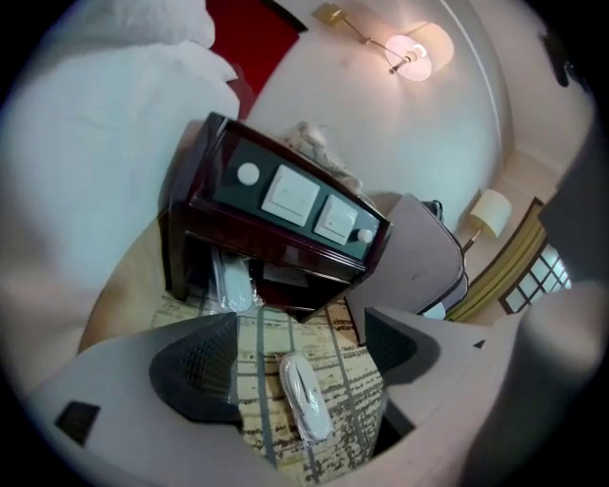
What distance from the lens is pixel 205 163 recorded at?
192mm

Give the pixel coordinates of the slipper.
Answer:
[304, 399]

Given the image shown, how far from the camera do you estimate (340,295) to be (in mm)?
446

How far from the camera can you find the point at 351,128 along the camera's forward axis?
0.573 meters

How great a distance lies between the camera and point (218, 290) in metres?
0.325

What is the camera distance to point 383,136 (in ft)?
1.983

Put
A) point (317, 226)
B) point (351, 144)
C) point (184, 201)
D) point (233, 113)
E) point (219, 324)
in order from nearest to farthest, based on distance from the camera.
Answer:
point (219, 324), point (184, 201), point (317, 226), point (233, 113), point (351, 144)

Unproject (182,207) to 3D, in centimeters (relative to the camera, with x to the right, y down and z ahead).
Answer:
(-20.1, -5.4, 19.9)

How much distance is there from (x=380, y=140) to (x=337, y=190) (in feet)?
2.068

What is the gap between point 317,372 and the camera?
0.420 m

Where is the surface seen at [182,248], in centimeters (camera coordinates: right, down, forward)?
(-24.3, 1.8, 24.5)

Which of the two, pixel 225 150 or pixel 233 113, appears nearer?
pixel 225 150

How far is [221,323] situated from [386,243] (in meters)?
0.440

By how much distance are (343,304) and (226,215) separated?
2.665ft

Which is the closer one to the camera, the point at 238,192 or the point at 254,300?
the point at 238,192

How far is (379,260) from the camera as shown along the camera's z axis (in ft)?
1.294

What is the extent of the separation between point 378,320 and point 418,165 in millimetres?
1112

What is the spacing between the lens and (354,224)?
13.15 inches
